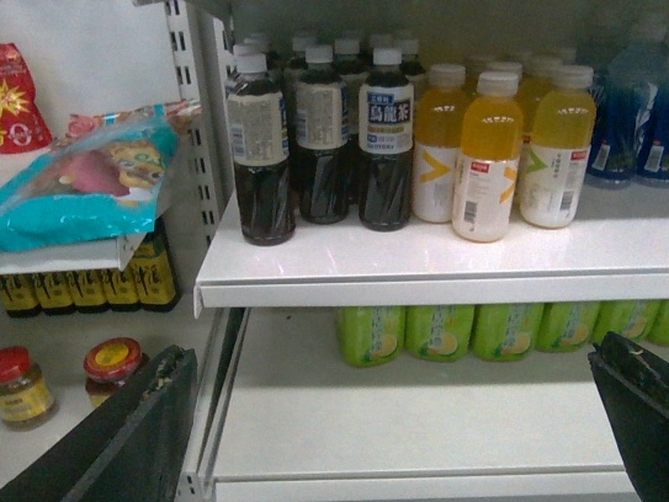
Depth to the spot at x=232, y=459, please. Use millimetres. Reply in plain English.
644 millimeters or so.

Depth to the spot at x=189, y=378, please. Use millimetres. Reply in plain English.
104 millimeters from the camera.

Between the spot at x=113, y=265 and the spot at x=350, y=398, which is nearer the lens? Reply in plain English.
It looks like the spot at x=113, y=265 is nearer.

